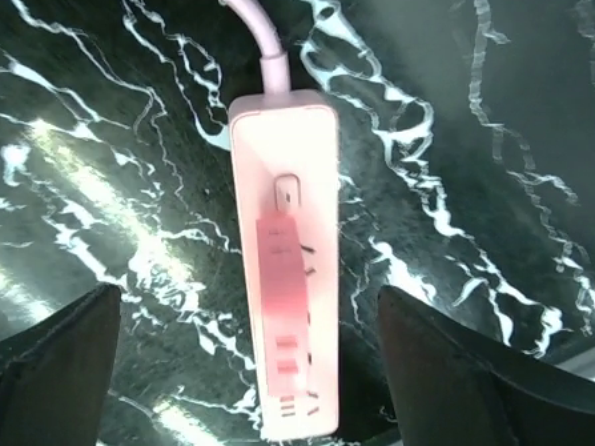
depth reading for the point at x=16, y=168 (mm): 227
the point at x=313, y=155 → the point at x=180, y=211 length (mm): 76
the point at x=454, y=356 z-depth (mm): 94
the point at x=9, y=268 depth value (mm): 252
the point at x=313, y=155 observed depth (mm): 216
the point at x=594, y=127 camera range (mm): 262
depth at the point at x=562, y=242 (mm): 296
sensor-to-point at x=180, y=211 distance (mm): 251
